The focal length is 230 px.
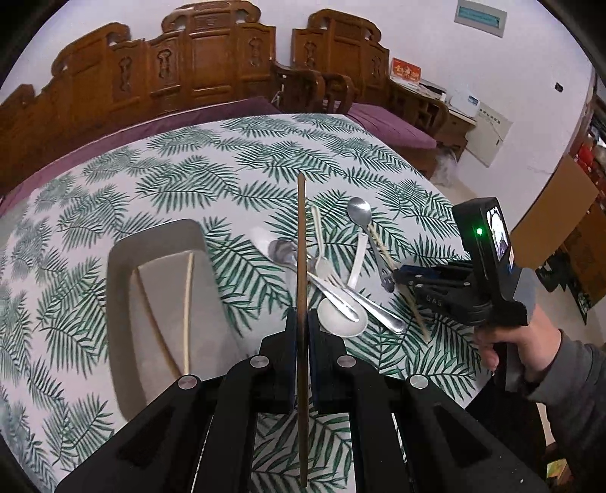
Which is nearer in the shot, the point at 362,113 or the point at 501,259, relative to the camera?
the point at 501,259

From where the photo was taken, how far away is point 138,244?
0.230 metres

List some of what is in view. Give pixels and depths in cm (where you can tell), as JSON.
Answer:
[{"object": "dark brown chopstick", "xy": [301, 243]}, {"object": "leaf-print cloth", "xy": [189, 171], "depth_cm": 38.4}, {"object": "grey tray", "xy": [125, 250], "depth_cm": 22.1}]

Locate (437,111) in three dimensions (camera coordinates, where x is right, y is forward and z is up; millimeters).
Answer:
(773, 978, 841)

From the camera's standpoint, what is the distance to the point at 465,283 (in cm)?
19.4

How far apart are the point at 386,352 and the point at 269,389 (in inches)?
8.02

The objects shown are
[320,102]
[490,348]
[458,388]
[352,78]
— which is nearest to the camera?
[490,348]

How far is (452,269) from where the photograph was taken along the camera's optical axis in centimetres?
24.1

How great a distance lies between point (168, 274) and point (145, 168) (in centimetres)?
30.1

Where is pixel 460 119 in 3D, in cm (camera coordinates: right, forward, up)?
(107.5, 110.4, 94.2)

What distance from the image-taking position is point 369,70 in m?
1.121

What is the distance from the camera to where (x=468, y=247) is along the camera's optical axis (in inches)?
6.40

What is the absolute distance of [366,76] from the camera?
114.5cm

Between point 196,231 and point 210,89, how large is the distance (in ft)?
3.680

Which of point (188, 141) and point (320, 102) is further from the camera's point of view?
point (320, 102)

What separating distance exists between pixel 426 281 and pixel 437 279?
0.013m

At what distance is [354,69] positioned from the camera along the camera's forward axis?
1.095m

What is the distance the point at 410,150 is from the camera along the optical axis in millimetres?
972
